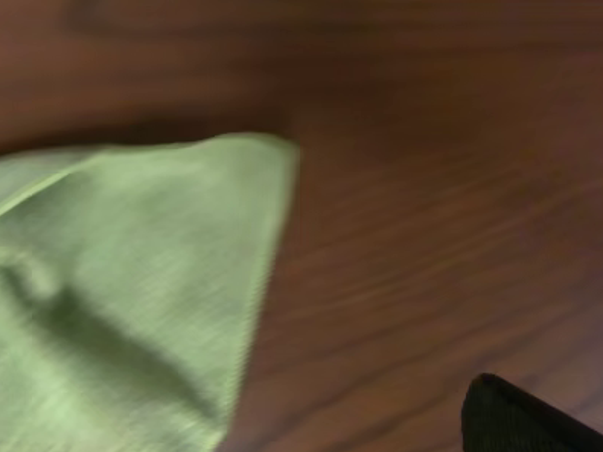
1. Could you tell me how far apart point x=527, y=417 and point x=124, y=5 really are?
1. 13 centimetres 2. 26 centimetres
2. 26 centimetres
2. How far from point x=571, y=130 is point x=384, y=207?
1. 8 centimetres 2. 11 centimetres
2. 11 centimetres
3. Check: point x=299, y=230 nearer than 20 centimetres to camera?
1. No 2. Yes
1. No
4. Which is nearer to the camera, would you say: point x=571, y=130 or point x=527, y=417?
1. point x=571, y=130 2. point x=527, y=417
2. point x=527, y=417
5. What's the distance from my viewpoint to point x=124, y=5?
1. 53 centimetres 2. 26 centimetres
2. 26 centimetres
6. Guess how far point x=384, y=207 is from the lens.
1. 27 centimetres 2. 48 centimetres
1. 27 centimetres
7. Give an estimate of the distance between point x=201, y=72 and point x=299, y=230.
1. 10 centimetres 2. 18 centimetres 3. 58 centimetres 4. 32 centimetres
1. 10 centimetres
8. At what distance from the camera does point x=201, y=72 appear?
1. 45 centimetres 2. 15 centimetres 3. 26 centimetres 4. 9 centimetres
3. 26 centimetres
